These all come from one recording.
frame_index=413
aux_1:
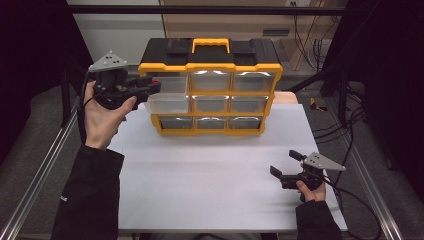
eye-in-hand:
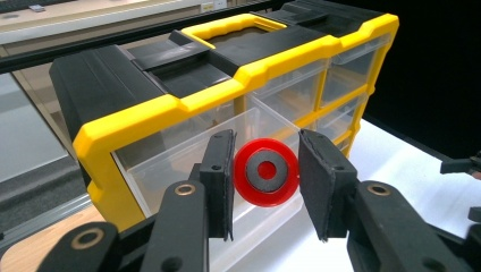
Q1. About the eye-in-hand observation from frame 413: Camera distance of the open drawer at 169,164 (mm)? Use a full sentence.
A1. Along the camera's viewing axis, the open drawer at 169,164 is 182 millimetres out.

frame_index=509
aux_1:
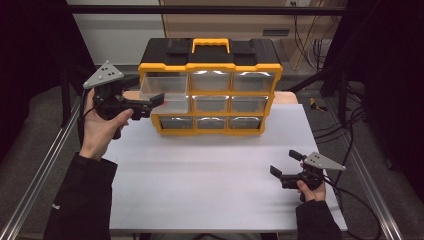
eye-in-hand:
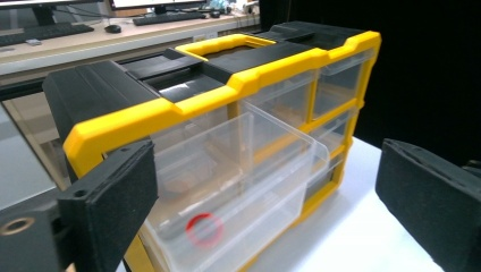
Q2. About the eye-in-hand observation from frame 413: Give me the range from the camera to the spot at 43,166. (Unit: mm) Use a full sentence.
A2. The distance between the lens and the spot at 43,166 is 1348 millimetres.

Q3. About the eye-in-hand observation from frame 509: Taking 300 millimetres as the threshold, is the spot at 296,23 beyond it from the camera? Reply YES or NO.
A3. YES

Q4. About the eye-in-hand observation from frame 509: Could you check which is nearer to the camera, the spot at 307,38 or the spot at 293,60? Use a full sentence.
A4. Looking at the spot at 307,38 and the spot at 293,60, the camera sits closer to the spot at 293,60.

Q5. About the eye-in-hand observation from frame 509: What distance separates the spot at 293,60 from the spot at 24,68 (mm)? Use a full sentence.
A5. The spot at 293,60 and the spot at 24,68 are 1233 millimetres apart.

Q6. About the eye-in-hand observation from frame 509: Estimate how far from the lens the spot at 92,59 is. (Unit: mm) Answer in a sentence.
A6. The distance between the camera and the spot at 92,59 comes out to 1135 millimetres.

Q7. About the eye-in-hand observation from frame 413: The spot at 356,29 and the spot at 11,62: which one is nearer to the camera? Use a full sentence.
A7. Between the spot at 11,62 and the spot at 356,29, the nearer to the camera turns out to be the spot at 356,29.

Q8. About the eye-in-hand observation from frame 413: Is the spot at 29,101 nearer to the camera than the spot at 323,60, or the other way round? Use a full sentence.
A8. Of the spot at 323,60 and the spot at 29,101, the shallower in depth is the spot at 323,60.

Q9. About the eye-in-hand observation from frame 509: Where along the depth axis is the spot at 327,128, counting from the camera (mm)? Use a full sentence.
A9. The distance between the lens and the spot at 327,128 is 358 millimetres.

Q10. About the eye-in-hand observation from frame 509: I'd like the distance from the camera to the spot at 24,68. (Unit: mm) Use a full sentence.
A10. The estimated depth of the spot at 24,68 from the camera is 1012 millimetres.

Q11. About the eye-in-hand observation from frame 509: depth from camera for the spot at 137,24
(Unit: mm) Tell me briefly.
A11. The depth of the spot at 137,24 is 1390 millimetres.

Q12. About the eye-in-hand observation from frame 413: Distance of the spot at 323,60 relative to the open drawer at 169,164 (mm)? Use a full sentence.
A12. The Euclidean distance from the open drawer at 169,164 to the spot at 323,60 measures 194 millimetres.

